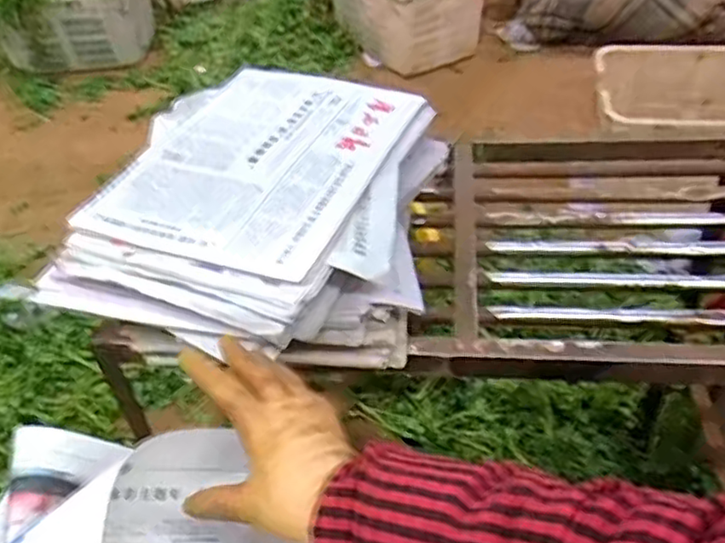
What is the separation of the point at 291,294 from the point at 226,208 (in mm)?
156

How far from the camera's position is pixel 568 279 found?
84.8 cm

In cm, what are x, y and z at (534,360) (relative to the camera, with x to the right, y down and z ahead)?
(18.6, 9.6, 72.7)

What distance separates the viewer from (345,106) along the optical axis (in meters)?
0.903

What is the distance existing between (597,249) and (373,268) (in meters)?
0.356

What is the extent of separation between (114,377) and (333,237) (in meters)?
0.331

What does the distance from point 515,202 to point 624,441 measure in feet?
2.887

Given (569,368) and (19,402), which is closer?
(569,368)

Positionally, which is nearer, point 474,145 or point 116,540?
point 116,540

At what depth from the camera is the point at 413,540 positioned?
398 mm

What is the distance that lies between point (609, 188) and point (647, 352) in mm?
348

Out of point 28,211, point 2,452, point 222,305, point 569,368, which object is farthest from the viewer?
point 28,211

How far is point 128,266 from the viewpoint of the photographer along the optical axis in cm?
68.2

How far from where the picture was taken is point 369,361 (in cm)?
70.8

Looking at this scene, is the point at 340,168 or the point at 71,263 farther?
the point at 340,168

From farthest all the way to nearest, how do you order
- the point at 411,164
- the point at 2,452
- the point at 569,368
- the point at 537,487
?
the point at 2,452
the point at 411,164
the point at 569,368
the point at 537,487

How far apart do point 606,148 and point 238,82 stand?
0.577 meters

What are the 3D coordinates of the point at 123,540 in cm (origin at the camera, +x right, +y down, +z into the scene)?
(-18.1, 20.3, 50.6)

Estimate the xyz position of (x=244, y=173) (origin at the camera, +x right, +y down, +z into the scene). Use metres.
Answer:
(-0.138, -0.115, 0.783)

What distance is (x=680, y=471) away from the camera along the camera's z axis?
142.2 cm

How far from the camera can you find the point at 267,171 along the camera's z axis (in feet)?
2.573

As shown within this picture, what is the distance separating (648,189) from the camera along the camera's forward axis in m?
0.989

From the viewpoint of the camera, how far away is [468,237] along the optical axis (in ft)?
2.921
